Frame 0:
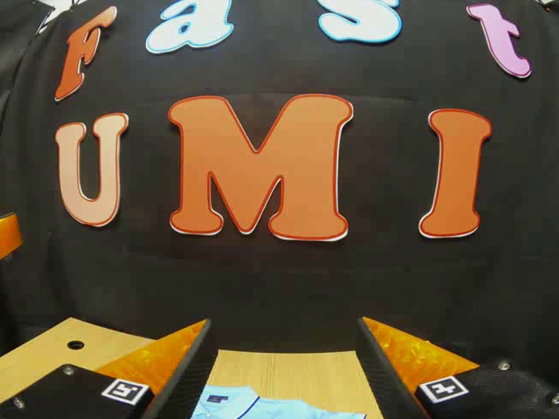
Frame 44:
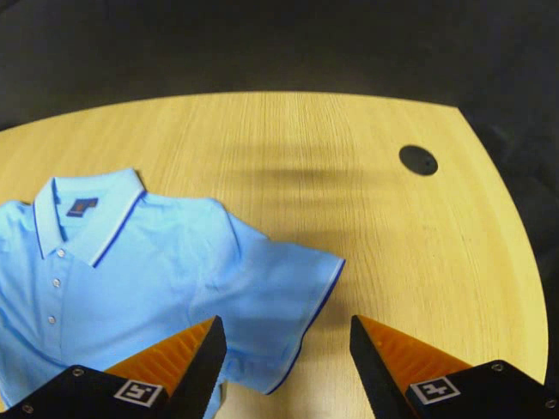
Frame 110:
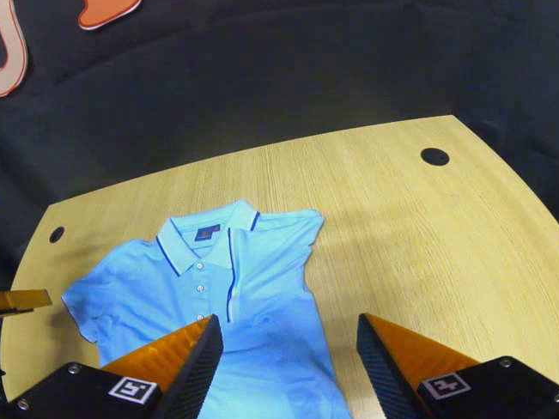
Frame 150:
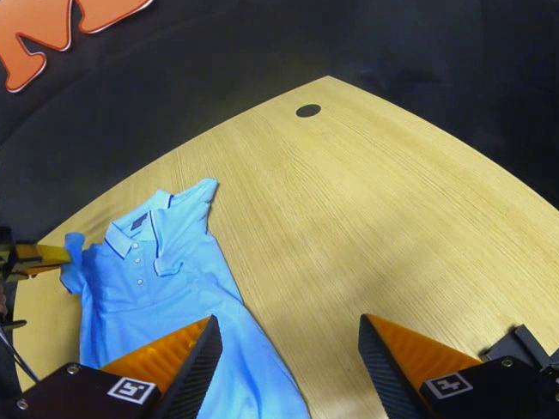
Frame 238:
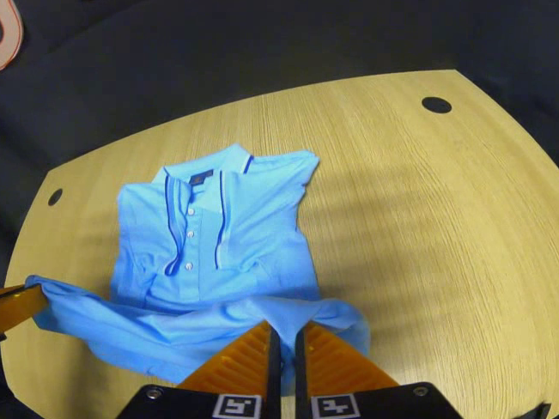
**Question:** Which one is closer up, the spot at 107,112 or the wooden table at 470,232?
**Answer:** wooden table at 470,232

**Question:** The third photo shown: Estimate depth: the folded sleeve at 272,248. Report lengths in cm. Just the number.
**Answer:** 35.1

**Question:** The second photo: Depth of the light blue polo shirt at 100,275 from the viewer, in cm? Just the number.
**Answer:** 21.0

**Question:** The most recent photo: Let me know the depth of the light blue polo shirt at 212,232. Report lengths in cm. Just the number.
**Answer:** 32.5

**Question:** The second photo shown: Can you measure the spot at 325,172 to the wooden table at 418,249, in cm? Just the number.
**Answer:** 13.4

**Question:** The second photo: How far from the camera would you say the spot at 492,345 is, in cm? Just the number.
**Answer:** 17.5

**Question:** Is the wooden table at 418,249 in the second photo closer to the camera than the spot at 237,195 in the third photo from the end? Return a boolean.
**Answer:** True

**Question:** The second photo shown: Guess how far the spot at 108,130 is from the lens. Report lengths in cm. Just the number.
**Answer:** 33.7

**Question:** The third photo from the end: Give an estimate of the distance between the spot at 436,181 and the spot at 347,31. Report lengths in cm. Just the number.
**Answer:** 30.3

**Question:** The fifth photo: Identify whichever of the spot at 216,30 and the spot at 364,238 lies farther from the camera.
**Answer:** spot at 216,30

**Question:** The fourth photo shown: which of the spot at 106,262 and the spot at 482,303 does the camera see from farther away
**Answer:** spot at 106,262

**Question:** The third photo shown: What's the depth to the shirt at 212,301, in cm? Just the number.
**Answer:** 31.8

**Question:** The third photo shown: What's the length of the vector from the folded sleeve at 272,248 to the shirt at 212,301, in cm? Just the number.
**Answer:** 11.0

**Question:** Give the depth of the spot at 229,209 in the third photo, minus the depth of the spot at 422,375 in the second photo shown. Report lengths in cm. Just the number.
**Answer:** 35.4

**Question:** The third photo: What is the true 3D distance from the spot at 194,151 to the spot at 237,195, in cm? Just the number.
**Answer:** 16.9

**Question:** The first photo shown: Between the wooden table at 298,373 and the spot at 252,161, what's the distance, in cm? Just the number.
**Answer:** 53.2

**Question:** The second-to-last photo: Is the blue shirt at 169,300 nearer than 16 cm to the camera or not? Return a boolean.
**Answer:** False

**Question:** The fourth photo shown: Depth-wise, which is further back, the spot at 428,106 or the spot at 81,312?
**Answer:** spot at 428,106

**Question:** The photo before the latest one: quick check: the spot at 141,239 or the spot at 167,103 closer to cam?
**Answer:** spot at 141,239

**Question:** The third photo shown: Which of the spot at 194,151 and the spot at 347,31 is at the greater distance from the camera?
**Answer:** spot at 194,151

